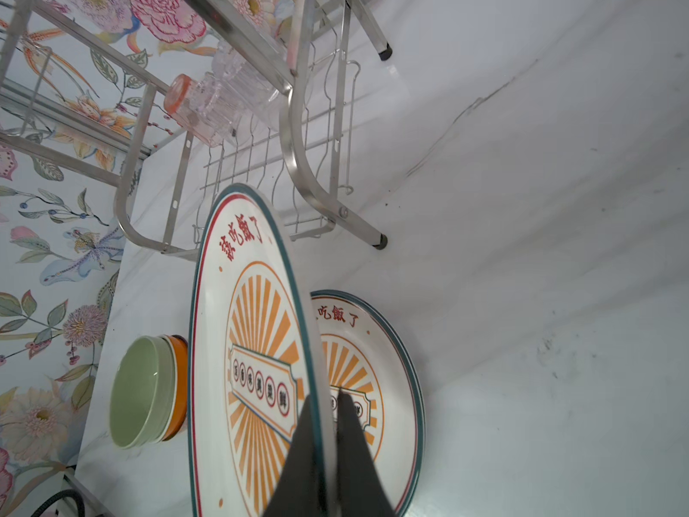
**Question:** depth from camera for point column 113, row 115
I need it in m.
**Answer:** 0.666 m or so.

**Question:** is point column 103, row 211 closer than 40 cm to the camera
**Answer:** no

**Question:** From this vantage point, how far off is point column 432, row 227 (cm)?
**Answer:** Roughly 28.2 cm from the viewpoint.

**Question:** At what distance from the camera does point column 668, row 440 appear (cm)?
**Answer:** 18.5 cm.

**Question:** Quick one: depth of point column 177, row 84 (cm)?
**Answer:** Approximately 38.4 cm.

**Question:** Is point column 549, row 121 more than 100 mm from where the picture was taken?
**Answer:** yes

